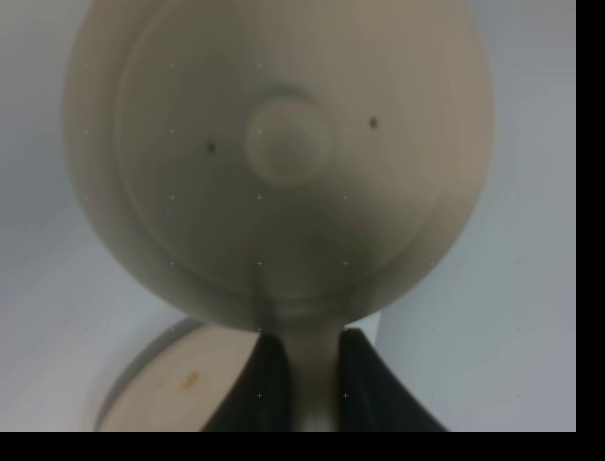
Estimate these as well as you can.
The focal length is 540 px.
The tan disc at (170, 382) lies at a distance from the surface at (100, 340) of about 57 mm.
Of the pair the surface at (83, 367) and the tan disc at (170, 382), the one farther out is the tan disc at (170, 382).
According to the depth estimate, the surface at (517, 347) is 423 mm from the camera.
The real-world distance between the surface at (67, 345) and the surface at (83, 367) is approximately 18 mm.
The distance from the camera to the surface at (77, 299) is 225 mm.
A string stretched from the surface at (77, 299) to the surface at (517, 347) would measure 336 mm.
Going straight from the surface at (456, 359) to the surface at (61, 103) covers 403 mm.
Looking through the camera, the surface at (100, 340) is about 245 mm away.
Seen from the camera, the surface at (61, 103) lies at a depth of 183 mm.
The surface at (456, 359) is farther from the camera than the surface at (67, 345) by 245 mm.
